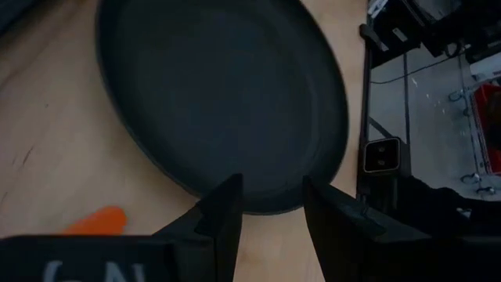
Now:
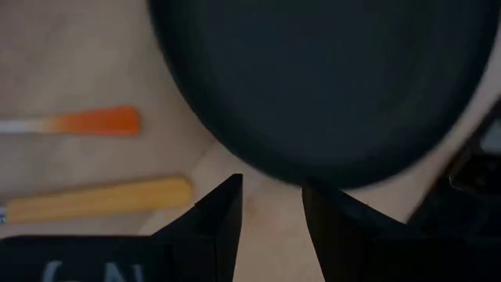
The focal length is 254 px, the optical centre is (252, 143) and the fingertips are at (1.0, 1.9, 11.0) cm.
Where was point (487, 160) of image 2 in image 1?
[377, 147]
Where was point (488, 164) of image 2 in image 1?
[379, 149]
